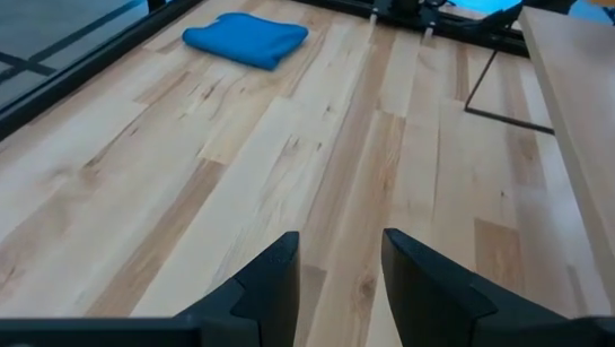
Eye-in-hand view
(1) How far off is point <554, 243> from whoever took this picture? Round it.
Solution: 38 cm
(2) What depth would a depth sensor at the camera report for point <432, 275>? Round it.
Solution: 7 cm
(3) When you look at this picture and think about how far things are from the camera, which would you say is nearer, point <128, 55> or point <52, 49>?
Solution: point <128, 55>
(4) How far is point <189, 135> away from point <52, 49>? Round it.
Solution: 211 cm
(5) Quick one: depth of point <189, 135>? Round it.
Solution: 42 cm
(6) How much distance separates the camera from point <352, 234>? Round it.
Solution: 35 cm
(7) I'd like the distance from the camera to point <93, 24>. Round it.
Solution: 223 cm
